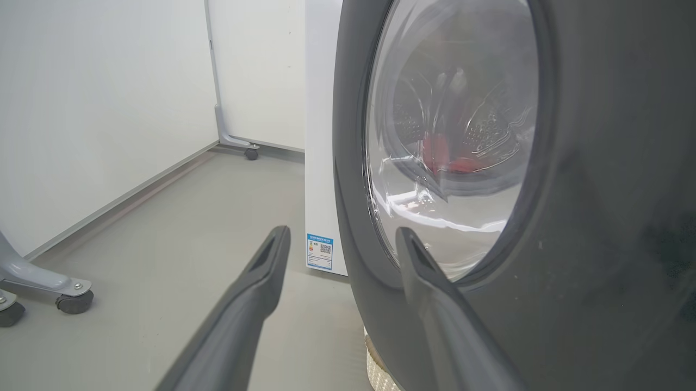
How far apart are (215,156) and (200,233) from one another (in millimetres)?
532

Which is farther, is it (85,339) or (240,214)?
(240,214)

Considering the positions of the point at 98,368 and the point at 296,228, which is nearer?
the point at 98,368

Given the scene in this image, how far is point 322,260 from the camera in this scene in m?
0.641

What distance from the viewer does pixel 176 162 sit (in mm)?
957

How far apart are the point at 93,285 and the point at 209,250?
0.248 meters

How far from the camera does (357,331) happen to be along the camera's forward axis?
55.3cm

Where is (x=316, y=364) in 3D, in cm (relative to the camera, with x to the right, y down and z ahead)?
(-5.8, 32.3, 49.4)

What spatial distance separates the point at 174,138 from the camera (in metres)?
0.922

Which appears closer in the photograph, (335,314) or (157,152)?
(335,314)

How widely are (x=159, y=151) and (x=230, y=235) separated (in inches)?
15.86

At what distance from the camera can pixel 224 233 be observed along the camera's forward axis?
2.532ft

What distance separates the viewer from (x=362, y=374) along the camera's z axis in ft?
1.589

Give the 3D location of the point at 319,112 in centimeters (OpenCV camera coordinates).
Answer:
(-4.6, -13.7, 44.9)

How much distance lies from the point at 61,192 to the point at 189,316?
0.440 m

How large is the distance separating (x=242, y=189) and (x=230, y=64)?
49.3 centimetres

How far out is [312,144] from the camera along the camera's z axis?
1.593 ft

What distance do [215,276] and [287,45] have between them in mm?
790

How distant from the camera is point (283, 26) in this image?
2.935 ft

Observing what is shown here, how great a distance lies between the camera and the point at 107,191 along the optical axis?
2.345 feet

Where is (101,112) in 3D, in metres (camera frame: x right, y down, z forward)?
(-0.630, -0.208, 0.651)
